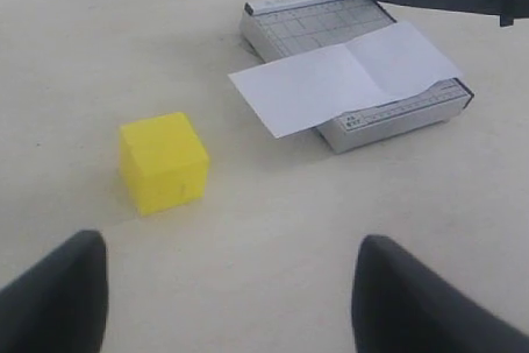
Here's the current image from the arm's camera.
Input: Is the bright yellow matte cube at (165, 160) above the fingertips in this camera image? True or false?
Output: True.
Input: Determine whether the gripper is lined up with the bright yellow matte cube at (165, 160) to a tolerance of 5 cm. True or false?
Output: False.
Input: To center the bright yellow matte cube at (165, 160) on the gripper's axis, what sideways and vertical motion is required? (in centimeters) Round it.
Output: 5 to the left, 11 down
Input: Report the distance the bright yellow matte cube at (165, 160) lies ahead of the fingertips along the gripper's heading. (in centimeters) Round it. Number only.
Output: 34
